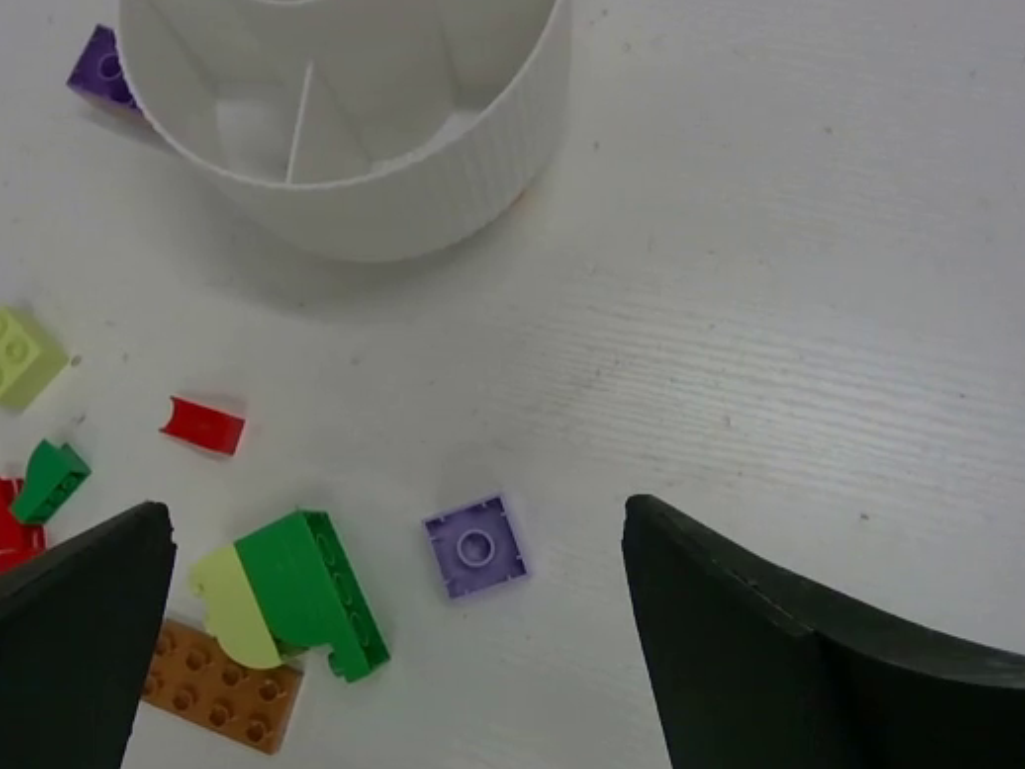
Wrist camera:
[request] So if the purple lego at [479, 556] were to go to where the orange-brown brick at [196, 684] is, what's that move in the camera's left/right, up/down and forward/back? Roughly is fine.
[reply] 109 millimetres to the left, 55 millimetres down, 23 millimetres forward
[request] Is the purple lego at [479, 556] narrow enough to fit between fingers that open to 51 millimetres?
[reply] Yes
